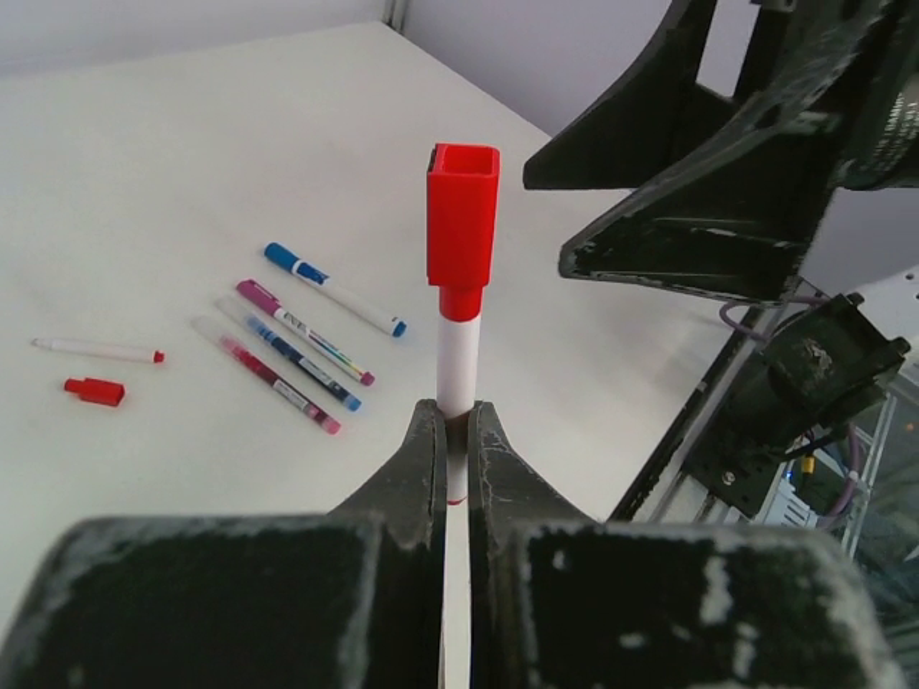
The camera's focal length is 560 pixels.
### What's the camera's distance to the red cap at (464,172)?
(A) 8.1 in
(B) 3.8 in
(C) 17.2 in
(B)

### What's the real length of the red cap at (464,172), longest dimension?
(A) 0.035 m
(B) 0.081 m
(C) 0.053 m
(A)

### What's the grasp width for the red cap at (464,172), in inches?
0.5 in

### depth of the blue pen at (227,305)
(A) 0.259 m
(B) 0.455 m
(B)

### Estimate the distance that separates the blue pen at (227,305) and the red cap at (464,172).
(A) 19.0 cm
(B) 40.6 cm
(B)

